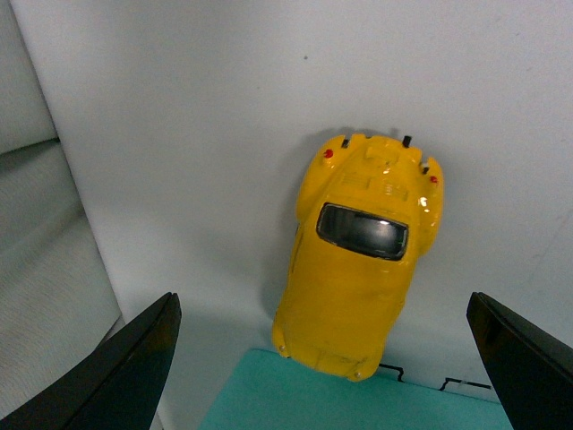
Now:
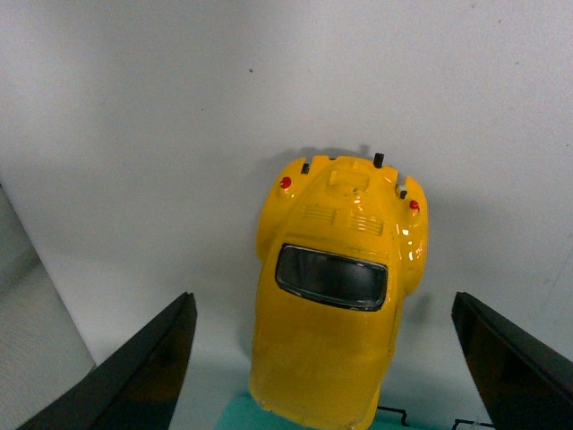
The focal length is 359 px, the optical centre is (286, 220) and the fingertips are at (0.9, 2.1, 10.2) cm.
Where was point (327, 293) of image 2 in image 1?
[359, 243]
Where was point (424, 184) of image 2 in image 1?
[442, 164]
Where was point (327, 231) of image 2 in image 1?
[362, 194]
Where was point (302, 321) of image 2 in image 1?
[335, 266]
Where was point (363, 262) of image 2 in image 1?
[390, 221]
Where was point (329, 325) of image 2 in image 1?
[358, 270]
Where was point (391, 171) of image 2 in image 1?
[417, 151]
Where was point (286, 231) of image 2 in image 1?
[327, 193]
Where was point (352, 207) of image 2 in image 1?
[383, 177]
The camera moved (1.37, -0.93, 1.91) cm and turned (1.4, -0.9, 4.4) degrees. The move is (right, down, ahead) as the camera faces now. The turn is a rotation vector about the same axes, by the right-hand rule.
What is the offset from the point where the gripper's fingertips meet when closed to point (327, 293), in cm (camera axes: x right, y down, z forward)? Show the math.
Same point in image 1: (359, 243)
Lens distortion: small
With the camera's turn undone = (359, 243) rotated by (-1.4, 0.9, -4.4) degrees = (367, 246)
Parallax in y = 246 - 293 = -47 px
Pixels from centre = 246 - 220 = 26 px
Depth = (focal length × move down - pixels from centre × move ahead) / parallax = (359 × (-0.93) - 26 × 1.91) / (-47) = (-333.87 - 49.66) / (-47) = -383.53 / (-47) = 8.2 cm
Right of the camera = (x - centre x) × depth / focal length = (327 - 286) × 8.2 / 359 = 0.9 cm
Down from the camera = (y - centre y) × depth / focal length = (293 - 220) × 8.2 / 359 = 1.7 cm
Offset = (right, down, depth) - fingertips = (0.9, 1.7, 8.2) - (0.9, 2.1, 10.2) = (0.0, -0.4, -2.0) cm
Between the fingers? maybe
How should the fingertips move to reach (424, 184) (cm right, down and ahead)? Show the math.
Same point in image 1: (442, 164)
Lens distortion: small
With the camera's turn undone = (442, 164) rotated by (-1.4, 0.9, -4.4) degrees = (444, 161)
Parallax in y = 161 - 184 = -23 px
Pixels from centre = 161 - 220 = -59 px
Depth = (focal length × move down - pixels from centre × move ahead) / parallax = (359 × (-0.93) - (-59) × 1.91) / (-23) = (-333.87 - (-112.69)) / (-23) = -221.18 / (-23) = 9.6 cm
Right of the camera = (x - centre x) × depth / focal length = (424 - 286) × 9.6 / 359 = 3.7 cm
Down from the camera = (y - centre y) × depth / focal length = (184 - 220) × 9.6 / 359 = -1.0 cm
Offset = (right, down, depth) - fingertips = (3.7, -1.0, 9.6) - (0.9, 2.1, 10.2) = (2.8, -3.1, -0.6) cm
Between the fingers? no
